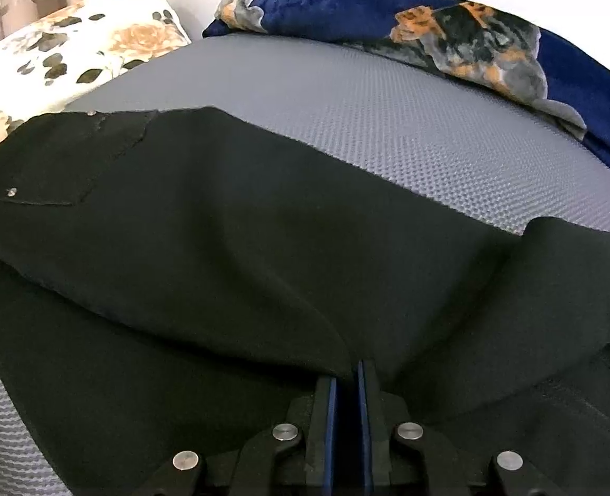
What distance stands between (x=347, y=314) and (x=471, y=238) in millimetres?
89

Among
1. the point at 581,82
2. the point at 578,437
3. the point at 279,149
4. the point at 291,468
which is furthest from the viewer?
the point at 581,82

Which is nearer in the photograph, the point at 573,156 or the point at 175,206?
the point at 175,206

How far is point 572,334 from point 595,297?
2.5 centimetres

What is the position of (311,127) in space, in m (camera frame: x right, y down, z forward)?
(0.004, -0.103, 0.263)

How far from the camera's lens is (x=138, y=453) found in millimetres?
96

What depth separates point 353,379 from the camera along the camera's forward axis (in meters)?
0.106

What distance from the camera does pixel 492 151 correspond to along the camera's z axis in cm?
24.4

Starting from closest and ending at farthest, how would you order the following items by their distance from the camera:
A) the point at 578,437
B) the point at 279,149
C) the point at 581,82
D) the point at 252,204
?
the point at 578,437
the point at 252,204
the point at 279,149
the point at 581,82

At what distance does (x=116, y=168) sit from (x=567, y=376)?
0.284 m

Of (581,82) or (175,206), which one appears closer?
(175,206)

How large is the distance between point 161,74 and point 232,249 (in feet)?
1.365

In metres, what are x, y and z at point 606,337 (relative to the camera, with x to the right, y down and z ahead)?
(0.137, 0.037, 0.096)

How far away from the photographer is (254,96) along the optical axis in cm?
31.3

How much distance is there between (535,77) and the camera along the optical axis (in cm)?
26.8

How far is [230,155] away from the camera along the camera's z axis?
18.8 centimetres

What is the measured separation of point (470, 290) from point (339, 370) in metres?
0.079

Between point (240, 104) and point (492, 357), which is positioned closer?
point (492, 357)

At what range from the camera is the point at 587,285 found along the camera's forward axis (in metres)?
0.108

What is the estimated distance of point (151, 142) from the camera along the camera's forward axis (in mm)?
198

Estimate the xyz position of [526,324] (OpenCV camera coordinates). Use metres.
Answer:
(0.090, 0.030, 0.108)

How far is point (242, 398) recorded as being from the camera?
11.1 cm

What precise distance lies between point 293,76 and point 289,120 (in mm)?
118
